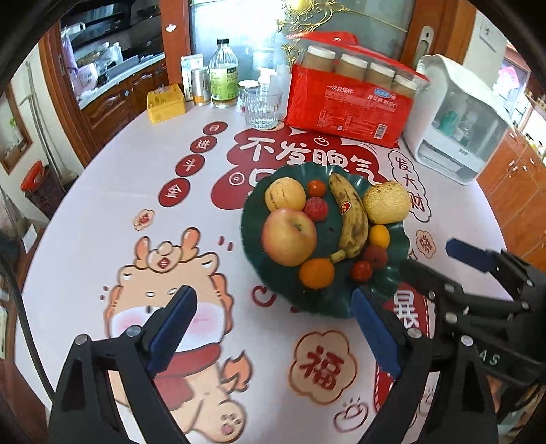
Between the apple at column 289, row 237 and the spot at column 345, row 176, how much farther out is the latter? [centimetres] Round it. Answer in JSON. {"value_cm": 11}
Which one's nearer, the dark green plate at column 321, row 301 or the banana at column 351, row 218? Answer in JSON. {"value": "dark green plate"}
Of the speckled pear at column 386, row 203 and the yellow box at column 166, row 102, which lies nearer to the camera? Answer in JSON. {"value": "speckled pear"}
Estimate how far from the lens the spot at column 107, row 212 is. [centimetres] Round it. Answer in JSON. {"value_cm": 28}
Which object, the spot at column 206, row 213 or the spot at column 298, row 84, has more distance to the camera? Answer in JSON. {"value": "spot at column 298, row 84"}
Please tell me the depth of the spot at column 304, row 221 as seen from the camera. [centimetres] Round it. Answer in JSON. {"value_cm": 23}
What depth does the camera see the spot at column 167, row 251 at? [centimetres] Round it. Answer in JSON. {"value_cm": 26}
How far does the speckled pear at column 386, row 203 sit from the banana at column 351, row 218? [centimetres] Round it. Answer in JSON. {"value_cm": 5}
